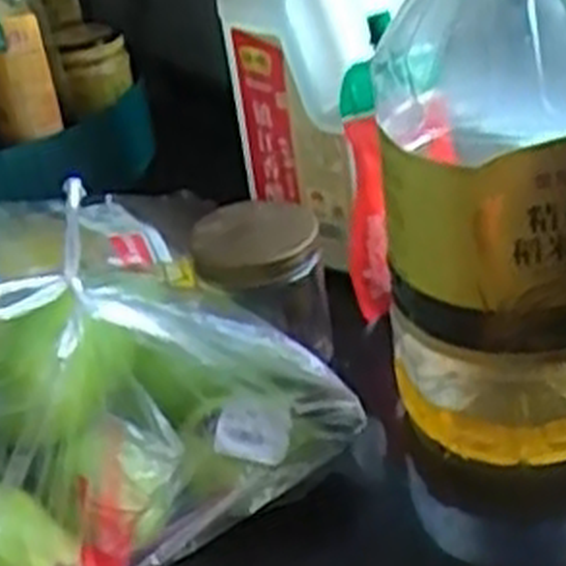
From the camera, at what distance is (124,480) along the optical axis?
0.511m

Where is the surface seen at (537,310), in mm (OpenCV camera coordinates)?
(132, 14, 560)

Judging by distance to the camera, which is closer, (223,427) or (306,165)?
(223,427)

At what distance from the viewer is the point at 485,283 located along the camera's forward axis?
553 millimetres

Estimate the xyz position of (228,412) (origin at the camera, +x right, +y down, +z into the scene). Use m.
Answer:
(-0.029, 0.069, 0.584)

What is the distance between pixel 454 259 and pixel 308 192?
0.246 metres

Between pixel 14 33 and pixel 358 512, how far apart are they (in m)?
0.458

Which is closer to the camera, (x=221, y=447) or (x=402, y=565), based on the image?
(x=221, y=447)

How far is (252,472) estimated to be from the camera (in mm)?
571

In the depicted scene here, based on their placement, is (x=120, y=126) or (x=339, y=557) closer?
(x=339, y=557)

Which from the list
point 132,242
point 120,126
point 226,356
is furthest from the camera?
point 120,126

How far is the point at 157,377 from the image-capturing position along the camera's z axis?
1.911 feet

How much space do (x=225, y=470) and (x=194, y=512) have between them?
0.027 metres

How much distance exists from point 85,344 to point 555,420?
0.257m

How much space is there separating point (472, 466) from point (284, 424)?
12.4cm

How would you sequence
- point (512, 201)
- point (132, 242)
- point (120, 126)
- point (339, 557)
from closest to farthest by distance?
1. point (512, 201)
2. point (339, 557)
3. point (132, 242)
4. point (120, 126)

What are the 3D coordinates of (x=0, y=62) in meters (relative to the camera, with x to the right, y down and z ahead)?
(-0.217, -0.170, 0.852)

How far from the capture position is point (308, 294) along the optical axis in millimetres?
702

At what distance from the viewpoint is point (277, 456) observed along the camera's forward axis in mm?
577

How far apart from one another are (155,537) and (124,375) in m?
0.085

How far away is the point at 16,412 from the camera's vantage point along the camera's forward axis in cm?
54.0

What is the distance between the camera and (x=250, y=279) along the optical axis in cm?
66.6

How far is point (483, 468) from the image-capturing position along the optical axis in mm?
630
